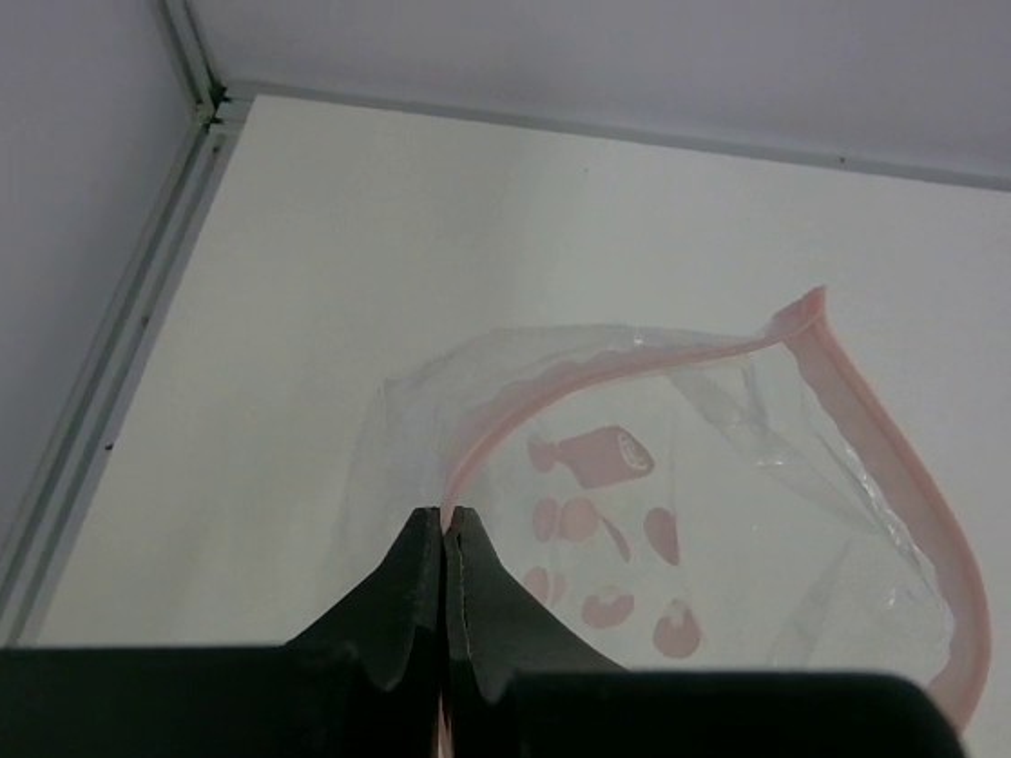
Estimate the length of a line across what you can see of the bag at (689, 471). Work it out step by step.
True size ≈ 42.7 cm
Opposite edges: (367, 416), (951, 517)
Apparent size = √((951 - 367)² + (517 - 416)²) = 593 px
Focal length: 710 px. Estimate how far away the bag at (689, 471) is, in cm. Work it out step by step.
Depth = focal length · true size / apparent size = 710 · 42.7 / 593 = 51.1 cm
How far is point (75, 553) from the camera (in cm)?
49.6
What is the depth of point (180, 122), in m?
0.688
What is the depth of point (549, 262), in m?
0.596
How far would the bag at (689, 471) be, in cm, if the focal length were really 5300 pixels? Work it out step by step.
Depth = focal length · true size / apparent size = 5300 · 42.7 / 593 = 381.6 cm
